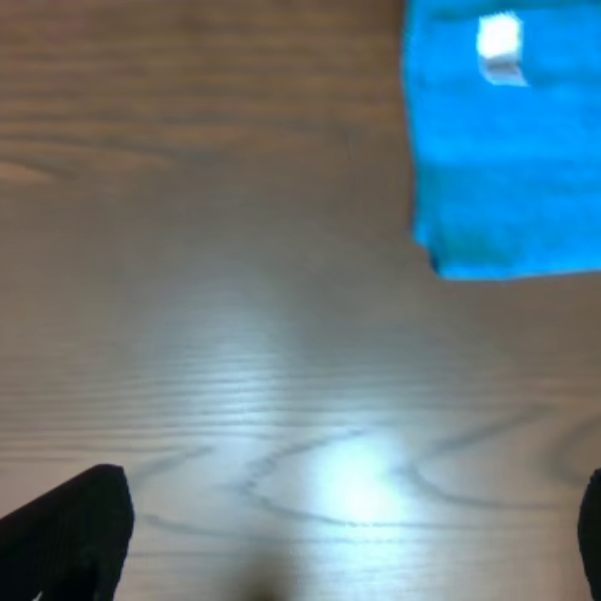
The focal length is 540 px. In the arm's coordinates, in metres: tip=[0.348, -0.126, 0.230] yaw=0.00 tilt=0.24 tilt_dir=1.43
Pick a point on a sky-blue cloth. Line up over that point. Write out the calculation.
Sky-blue cloth: at (551, 191)
Spot straight below the gripper: (334, 272)
Offset right in the image: about 0.117 m
Offset up in the image: about 0.050 m
Image right, in the arm's axes = (cos(yaw), sin(yaw)) = (cos(0.00), sin(0.00)) = (1.000, 0.000)
Image up, in the arm's axes = (-sin(yaw), cos(yaw)) = (0.000, 1.000)
Move = offset right * image right + offset up * image up = 0.117 * (1.000, 0.000) + 0.050 * (0.000, 1.000) = (0.117, 0.050) m
Target = tip + move = (0.348, -0.126) + (0.117, 0.050) = (0.465, -0.076) m
Distance to move = sqrt(0.117^2 + 0.050^2) = 0.127 m
Already lined up (within 0.02 m)? 0.127 >= 0.02, so no
